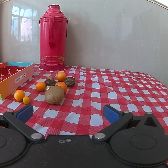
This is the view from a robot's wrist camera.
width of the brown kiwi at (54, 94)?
roughly 0.053m
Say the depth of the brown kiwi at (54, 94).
roughly 0.271m
